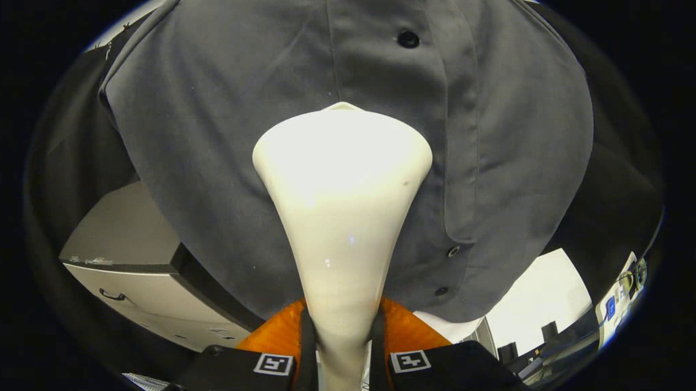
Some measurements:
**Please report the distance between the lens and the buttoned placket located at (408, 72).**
11.9 cm

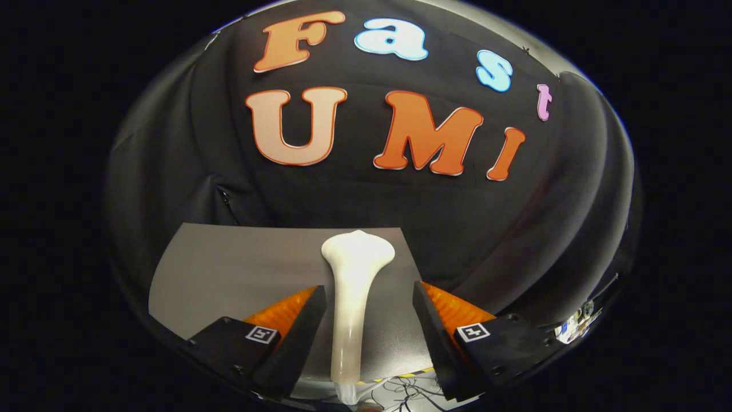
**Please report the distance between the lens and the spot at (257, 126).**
55.0 cm

